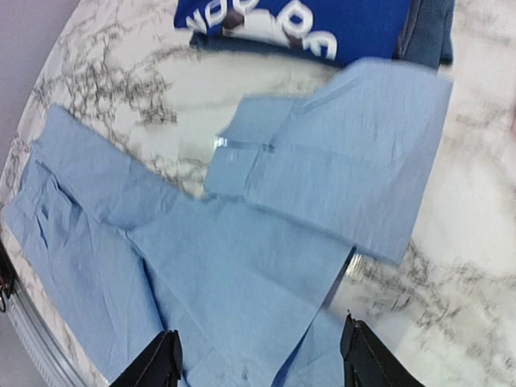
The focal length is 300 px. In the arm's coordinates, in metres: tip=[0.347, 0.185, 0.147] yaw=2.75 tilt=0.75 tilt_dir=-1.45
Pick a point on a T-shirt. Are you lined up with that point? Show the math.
T-shirt: at (293, 15)
Spot straight below the gripper: (317, 298)
Error right in the picture: about 0.001 m
Error up in the picture: about 0.210 m
Picture right, in the arm's axes = (cos(yaw), sin(yaw)) = (cos(2.75), sin(2.75)) = (-0.924, 0.382)
Picture up, in the arm's axes = (-sin(yaw), cos(yaw)) = (-0.382, -0.924)
Move = error right * picture right + error up * picture up = 0.001 * (-0.924, 0.382) + 0.210 * (-0.382, -0.924) = (-0.081, -0.194) m
New position = tip + move = (0.347, 0.185) + (-0.081, -0.194) = (0.266, -0.009) m
Distance to move = sqrt((-0.081)^2 + (-0.194)^2) = 0.210 m
Lined up (within 0.02 m)? 0.210 >= 0.02, so no
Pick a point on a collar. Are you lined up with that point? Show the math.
Collar: at (327, 163)
Spot straight below the gripper: (317, 298)
Error right in the picture: about 0.011 m
Error up in the picture: about 0.089 m
Picture right, in the arm's axes = (cos(yaw), sin(yaw)) = (cos(2.75), sin(2.75)) = (-0.924, 0.382)
Picture up, in the arm's axes = (-sin(yaw), cos(yaw)) = (-0.382, -0.924)
Move = error right * picture right + error up * picture up = 0.011 * (-0.924, 0.382) + 0.089 * (-0.382, -0.924) = (-0.044, -0.078) m
New position = tip + move = (0.347, 0.185) + (-0.044, -0.078) = (0.303, 0.107) m
Distance to move = sqrt((-0.044)^2 + (-0.078)^2) = 0.090 m
Lined up (within 0.02 m)? 0.090 >= 0.02, so no
